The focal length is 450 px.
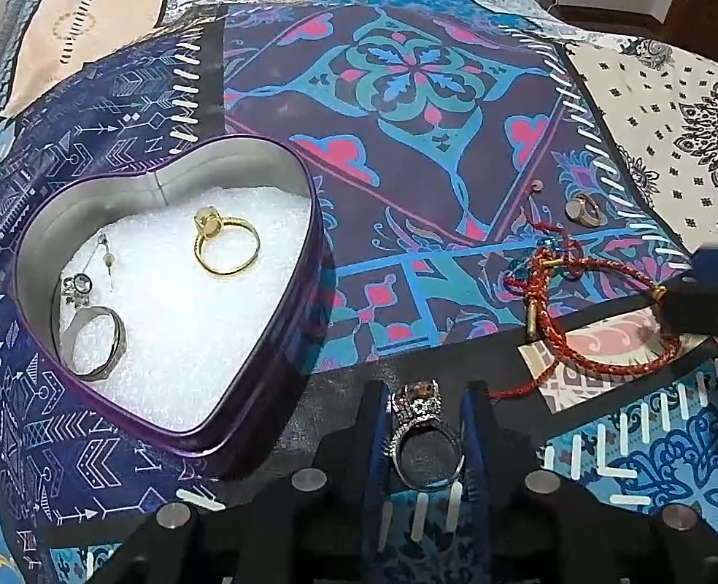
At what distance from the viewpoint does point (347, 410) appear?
4.93 inches

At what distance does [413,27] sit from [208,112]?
0.417 ft

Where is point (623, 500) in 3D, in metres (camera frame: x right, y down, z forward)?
(0.077, 0.064, 0.107)

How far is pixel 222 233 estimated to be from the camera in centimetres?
12.9

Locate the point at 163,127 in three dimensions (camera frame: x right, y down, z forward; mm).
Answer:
(-93, -74, 183)

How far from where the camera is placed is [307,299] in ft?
0.398

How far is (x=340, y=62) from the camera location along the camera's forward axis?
0.201 metres

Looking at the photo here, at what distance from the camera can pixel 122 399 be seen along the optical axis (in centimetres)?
9.7

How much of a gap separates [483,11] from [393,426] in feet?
1.711

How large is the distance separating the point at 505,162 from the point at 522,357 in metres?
0.095

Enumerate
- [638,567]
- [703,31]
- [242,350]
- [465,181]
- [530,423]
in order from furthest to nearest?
[703,31] > [465,181] > [530,423] > [242,350] > [638,567]

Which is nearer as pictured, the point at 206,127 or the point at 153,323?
the point at 153,323

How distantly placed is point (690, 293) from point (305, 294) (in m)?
0.120

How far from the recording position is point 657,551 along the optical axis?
2.11 inches

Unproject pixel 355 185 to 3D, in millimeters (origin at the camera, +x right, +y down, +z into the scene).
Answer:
(-2, -43, 177)

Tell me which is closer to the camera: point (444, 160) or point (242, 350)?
point (242, 350)

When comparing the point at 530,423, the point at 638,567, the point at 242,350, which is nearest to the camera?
the point at 638,567

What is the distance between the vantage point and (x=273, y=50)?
8.00 inches

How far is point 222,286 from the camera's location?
11.8cm

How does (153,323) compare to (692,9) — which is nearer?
(153,323)

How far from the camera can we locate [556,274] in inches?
6.32

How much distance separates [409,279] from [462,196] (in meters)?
0.050

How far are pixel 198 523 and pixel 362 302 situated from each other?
0.298 feet
